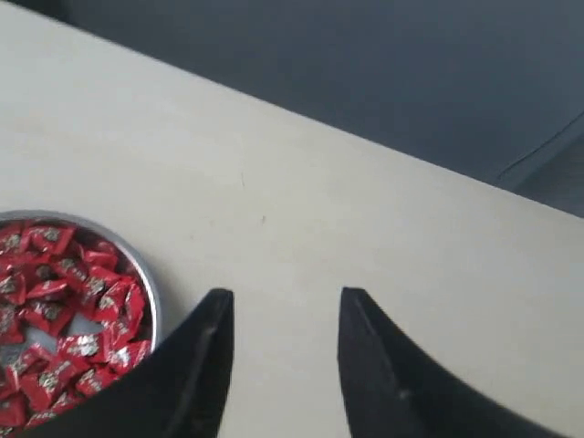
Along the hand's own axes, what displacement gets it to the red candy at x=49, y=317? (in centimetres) left 20.4, down 15.8 and forward 23.1
